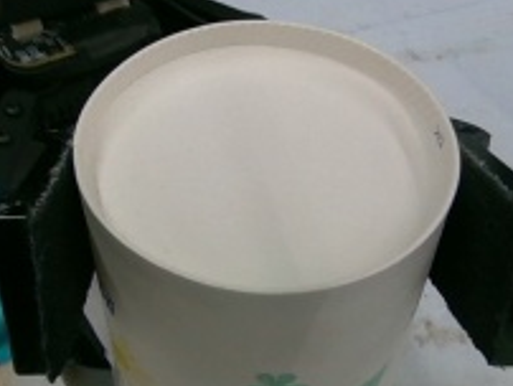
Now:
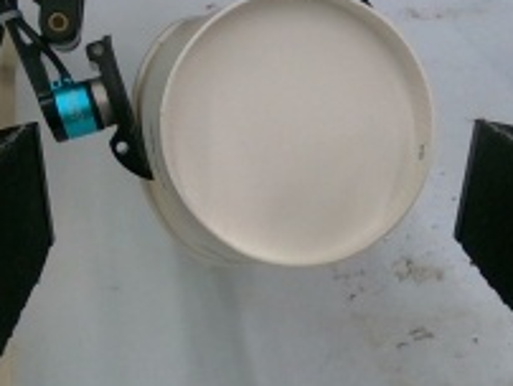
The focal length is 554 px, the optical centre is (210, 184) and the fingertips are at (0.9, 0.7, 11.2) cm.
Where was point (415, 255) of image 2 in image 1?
[434, 315]
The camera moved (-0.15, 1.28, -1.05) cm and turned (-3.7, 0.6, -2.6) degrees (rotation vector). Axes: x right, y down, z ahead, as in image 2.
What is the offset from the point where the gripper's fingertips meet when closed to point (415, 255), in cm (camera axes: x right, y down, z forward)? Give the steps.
In image 1: (434, 315)
Lens distortion: small
Corrected for the turn = (434, 315) rotated by (3.7, -0.6, 2.6) degrees = (419, 287)
Disparity in y = 287 - 255 = 32 px
Pixels from centre = 287 - 184 = 103 px
Depth = (focal length * move down - pixels from centre * move ahead) / disparity = (554 * 1.28 - 103 * (-1.05)) / 32 = (709.12 - (-108.15)) / 32 = 817.27 / 32 = 25.5 cm
Right of the camera = (x - centre x) * depth / focal length = (415 - 210) * 25.5 / 554 = 9.4 cm
Down from the camera = (y - centre y) * depth / focal length = (255 - 184) * 25.5 / 554 = 3.3 cm
From the fingertips = (right, down, depth) - fingertips = (9.4, 3.3, 25.5) - (0.9, 0.7, 11.2) = (8.5, 2.6, 14.3) cm
Between the fingers? no
